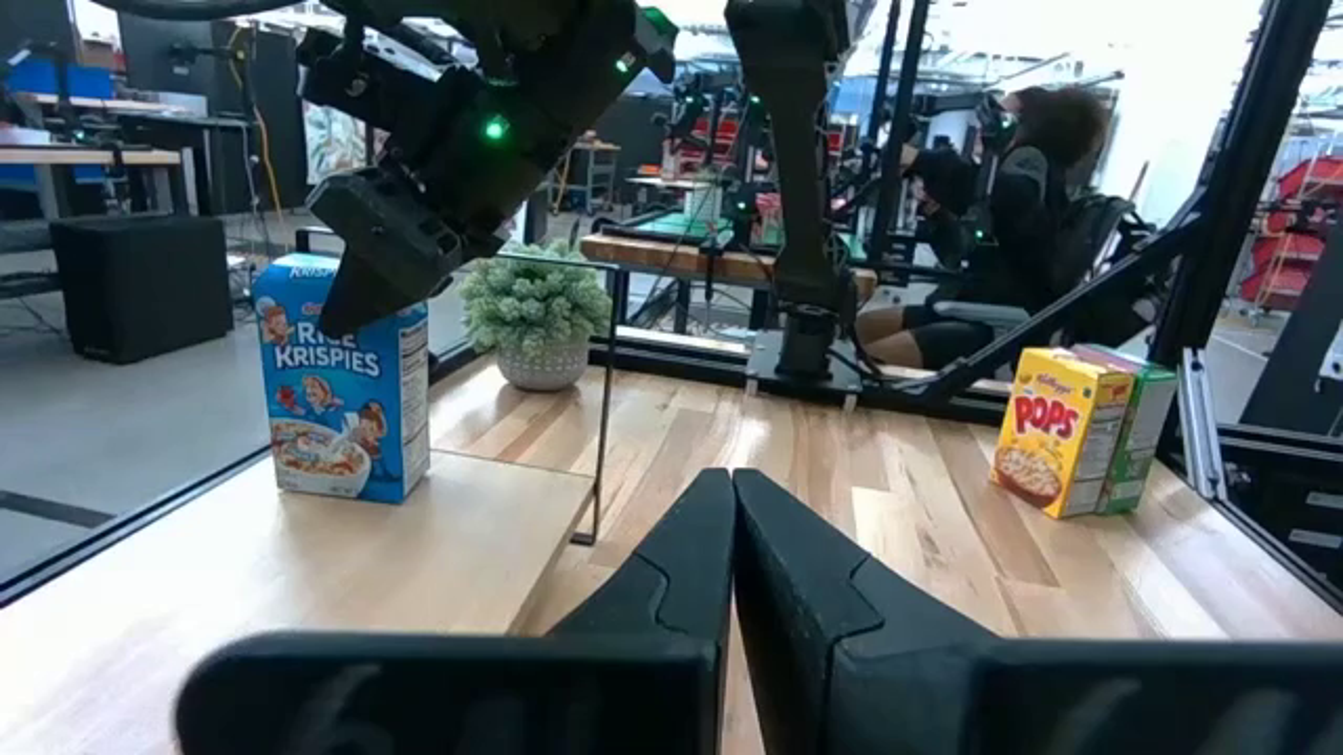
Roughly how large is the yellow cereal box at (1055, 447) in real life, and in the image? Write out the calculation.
True size ≈ 12.4 cm
Endpoints: (1039, 506), (1079, 360)
Size in the image = √((1079 - 1039)² + (506 - 360)²) = 151 px
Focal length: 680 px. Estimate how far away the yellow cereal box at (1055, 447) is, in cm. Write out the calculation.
Depth = focal length · true size / size in the image = 680 · 12.4 / 151 = 55.8 cm
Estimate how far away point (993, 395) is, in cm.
76.9
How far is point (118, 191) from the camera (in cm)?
340.5
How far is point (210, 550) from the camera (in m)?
0.33
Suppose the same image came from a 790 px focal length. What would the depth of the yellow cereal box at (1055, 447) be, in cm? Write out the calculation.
Depth = focal length · true size / size in the image = 790 · 12.4 / 151 = 64.9 cm
